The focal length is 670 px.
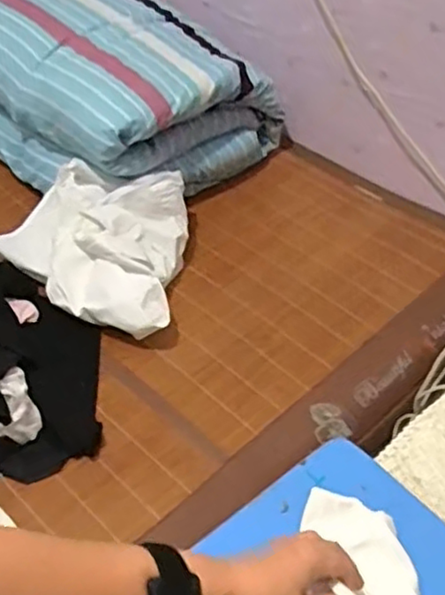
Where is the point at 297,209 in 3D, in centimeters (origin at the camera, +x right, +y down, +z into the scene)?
(16.2, -18.9, 155.2)

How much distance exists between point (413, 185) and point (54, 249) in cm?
83.4

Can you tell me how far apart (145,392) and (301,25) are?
0.94 meters

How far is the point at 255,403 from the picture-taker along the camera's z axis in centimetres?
114.5

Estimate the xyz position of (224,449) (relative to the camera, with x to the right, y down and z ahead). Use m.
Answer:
(0.002, 0.250, 1.082)

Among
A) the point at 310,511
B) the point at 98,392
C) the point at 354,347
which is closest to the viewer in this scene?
the point at 310,511

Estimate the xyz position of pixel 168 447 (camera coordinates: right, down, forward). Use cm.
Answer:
(-9.1, 25.1, 109.2)

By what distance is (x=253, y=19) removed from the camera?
167.3 centimetres

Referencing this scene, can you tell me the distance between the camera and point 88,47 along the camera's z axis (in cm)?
138.6

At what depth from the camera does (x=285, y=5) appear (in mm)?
1604

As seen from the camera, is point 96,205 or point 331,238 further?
point 331,238

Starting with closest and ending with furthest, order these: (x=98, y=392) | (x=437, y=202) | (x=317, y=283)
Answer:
(x=98, y=392) → (x=317, y=283) → (x=437, y=202)

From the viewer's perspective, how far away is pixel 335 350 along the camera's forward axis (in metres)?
1.25

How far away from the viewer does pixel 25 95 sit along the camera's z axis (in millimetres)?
1407

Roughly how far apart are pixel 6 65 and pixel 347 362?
94.3 centimetres

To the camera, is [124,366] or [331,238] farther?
[331,238]

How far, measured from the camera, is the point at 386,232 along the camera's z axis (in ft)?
4.97

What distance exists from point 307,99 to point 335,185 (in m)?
0.23

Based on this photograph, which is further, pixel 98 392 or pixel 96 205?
pixel 96 205

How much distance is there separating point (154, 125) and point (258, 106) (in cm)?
34.8

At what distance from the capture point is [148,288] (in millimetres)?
1191

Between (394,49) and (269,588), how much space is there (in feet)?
4.41

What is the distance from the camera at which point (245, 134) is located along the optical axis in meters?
1.52
